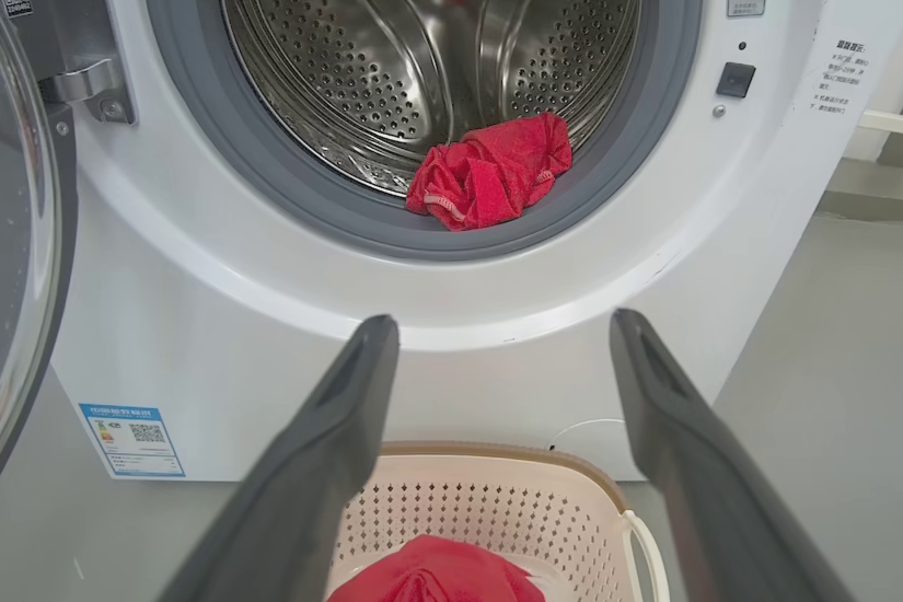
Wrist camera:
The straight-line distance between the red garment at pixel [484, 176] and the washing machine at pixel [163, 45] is 21.8 cm.
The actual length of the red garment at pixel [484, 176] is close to 13.7 cm.
